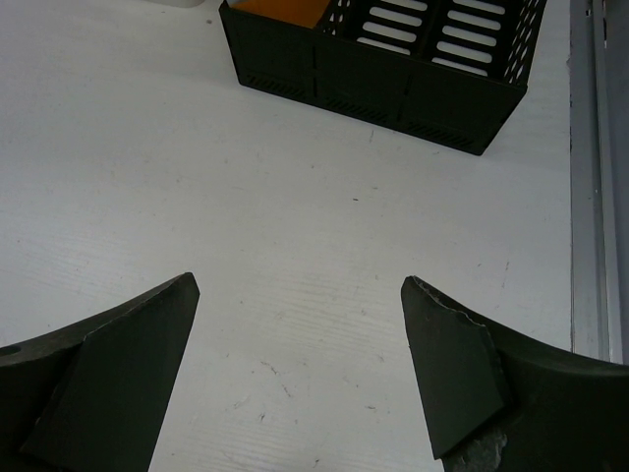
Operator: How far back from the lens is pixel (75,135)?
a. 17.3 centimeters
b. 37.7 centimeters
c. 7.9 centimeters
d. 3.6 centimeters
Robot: b. 37.7 centimeters
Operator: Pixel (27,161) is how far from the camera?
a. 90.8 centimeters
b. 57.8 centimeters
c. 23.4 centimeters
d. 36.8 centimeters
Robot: d. 36.8 centimeters
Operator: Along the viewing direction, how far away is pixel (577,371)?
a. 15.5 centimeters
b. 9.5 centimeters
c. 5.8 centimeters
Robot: c. 5.8 centimeters
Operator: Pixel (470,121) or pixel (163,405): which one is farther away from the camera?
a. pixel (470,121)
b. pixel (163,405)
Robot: a. pixel (470,121)
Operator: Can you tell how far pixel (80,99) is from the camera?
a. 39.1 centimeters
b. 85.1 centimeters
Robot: a. 39.1 centimeters
